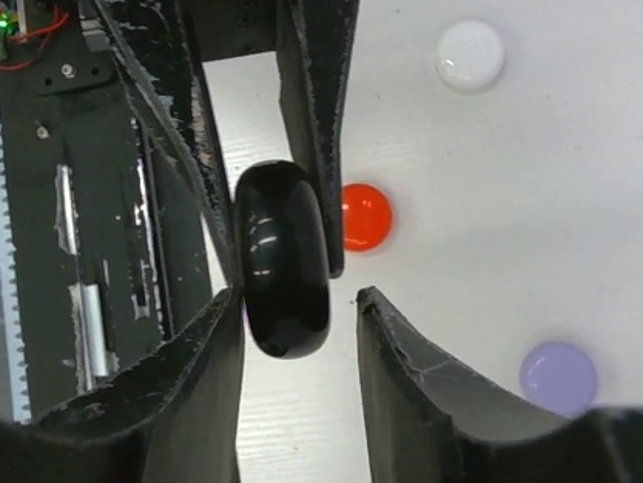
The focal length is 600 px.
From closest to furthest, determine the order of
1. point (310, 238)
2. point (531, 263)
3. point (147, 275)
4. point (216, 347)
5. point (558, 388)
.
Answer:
1. point (216, 347)
2. point (310, 238)
3. point (558, 388)
4. point (531, 263)
5. point (147, 275)

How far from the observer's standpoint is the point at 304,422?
0.435 meters

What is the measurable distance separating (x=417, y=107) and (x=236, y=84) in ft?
0.457

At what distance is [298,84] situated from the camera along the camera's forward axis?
0.507ft

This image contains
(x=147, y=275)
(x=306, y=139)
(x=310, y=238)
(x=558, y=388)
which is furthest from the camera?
(x=147, y=275)

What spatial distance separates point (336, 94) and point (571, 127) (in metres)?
0.336

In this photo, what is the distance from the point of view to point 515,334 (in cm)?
42.3

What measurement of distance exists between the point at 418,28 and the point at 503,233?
165 mm

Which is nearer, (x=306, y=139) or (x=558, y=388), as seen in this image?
(x=306, y=139)

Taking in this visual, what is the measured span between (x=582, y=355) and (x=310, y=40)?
1.107 ft

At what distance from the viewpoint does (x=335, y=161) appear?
15.5 cm

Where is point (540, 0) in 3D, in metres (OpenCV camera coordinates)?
(0.161, -0.177, 0.441)

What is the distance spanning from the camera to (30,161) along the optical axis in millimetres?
473

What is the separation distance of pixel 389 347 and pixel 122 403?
0.046 meters

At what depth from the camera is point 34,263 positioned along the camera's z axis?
465mm

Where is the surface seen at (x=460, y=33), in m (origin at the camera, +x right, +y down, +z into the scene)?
(0.101, -0.151, 0.436)

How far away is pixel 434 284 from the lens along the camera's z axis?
1.418 ft

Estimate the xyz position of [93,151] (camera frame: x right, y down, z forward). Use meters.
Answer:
(-0.180, -0.071, 0.468)

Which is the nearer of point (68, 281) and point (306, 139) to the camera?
point (306, 139)

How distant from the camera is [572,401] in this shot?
1.303ft

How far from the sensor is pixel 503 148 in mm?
435
